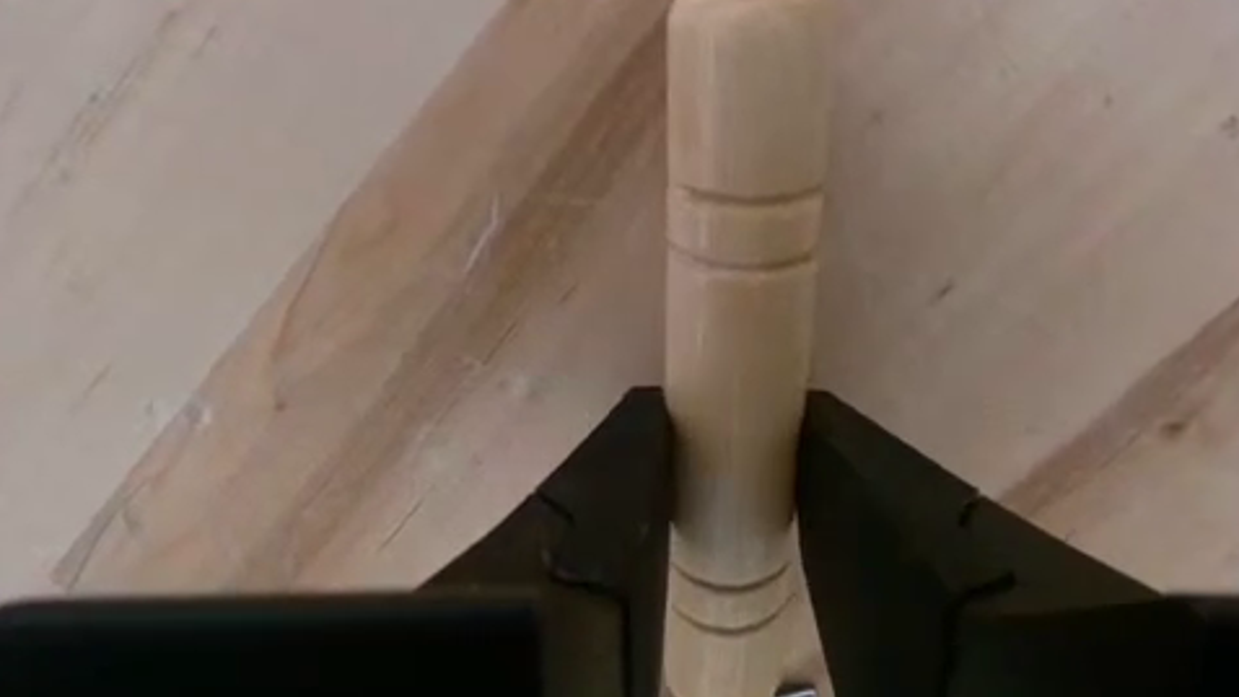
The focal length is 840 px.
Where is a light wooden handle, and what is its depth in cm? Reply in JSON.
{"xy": [745, 27], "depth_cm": 7.7}
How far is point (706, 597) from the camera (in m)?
0.10
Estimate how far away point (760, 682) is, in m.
0.11
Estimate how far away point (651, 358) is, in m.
0.11
